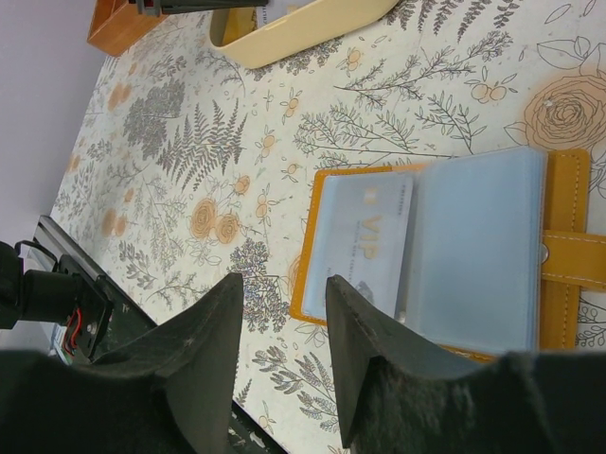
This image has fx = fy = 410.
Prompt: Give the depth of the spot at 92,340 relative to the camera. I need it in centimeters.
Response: Maybe 45.7 cm.

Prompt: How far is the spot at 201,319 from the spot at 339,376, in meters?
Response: About 0.041 m apart.

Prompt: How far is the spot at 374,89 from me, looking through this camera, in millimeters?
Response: That's 283 mm.

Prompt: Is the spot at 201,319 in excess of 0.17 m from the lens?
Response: No.

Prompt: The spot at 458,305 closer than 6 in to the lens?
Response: No.

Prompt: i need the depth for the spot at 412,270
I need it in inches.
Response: Estimated at 8.8 in.

